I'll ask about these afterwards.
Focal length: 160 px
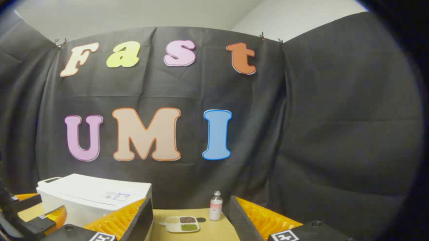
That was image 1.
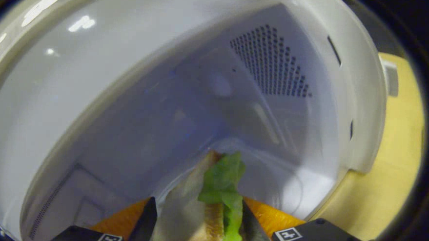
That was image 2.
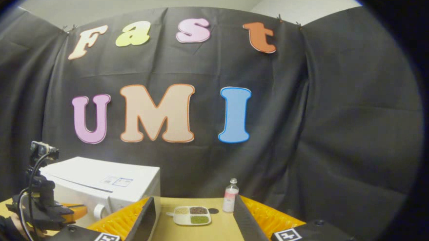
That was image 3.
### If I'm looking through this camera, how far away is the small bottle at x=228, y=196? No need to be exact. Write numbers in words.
Six hundred twenty millimetres

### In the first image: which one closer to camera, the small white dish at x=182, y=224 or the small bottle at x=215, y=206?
The small white dish

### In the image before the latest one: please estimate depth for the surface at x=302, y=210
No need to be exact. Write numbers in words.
One hundred twenty-six millimetres

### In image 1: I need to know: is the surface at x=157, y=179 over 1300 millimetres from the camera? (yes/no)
No

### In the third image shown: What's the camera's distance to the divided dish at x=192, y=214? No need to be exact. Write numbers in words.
Five hundred fifty-six millimetres

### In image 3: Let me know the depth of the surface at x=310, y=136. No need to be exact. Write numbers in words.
Seven hundred sixty-one millimetres

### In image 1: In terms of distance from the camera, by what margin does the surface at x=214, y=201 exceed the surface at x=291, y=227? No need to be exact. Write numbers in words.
Six hundred five millimetres

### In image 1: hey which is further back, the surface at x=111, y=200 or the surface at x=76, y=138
The surface at x=76, y=138

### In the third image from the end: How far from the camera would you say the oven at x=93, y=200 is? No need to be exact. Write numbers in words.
Three hundred sixteen millimetres

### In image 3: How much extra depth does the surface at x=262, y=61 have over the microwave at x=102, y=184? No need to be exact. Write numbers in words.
Four hundred ninety-seven millimetres

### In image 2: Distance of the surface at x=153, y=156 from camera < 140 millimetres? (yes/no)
No

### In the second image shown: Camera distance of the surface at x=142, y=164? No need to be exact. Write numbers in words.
Two hundred fifty-six millimetres

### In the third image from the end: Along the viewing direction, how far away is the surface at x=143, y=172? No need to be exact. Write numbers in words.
Seven hundred twenty-five millimetres

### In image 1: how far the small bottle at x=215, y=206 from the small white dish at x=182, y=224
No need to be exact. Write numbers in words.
One hundred ninety-five millimetres

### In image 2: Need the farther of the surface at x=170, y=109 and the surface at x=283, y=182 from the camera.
The surface at x=170, y=109

